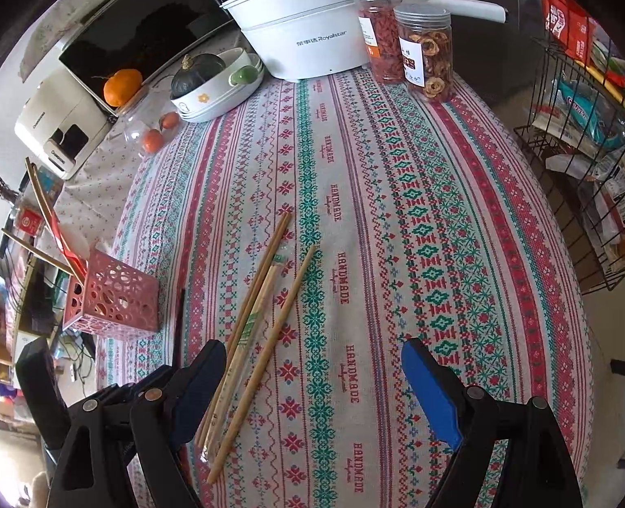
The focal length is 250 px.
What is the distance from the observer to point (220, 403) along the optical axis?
171 mm

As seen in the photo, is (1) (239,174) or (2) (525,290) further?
(1) (239,174)

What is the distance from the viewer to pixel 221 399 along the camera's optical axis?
0.173 meters

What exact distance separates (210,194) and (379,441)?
298 millimetres

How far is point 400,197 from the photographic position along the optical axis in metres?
0.197

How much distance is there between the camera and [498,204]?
0.164 meters

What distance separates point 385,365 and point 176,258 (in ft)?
0.803

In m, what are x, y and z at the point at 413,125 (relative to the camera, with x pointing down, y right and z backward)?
(-0.136, 0.105, -0.225)

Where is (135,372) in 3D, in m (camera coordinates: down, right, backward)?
(0.136, -0.213, -0.221)

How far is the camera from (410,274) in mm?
171

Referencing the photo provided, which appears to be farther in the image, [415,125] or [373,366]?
[415,125]

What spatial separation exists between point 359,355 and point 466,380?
0.077 metres

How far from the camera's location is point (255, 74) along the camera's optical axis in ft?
0.917

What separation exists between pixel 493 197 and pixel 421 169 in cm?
6.9

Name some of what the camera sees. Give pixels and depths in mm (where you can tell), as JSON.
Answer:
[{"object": "orange", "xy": [124, 84]}, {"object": "black chopstick", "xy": [179, 313], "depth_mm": 229}, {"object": "wooden chopsticks", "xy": [255, 316], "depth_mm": 193}, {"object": "basket", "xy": [112, 301], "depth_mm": 184}, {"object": "squash", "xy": [196, 74], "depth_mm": 288}, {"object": "white cooker pot", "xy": [305, 30]}]

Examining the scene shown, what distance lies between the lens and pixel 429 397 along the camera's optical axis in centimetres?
7.5

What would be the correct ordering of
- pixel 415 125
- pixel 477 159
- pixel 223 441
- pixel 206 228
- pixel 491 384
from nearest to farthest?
pixel 491 384
pixel 223 441
pixel 477 159
pixel 415 125
pixel 206 228

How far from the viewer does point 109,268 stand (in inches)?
7.54
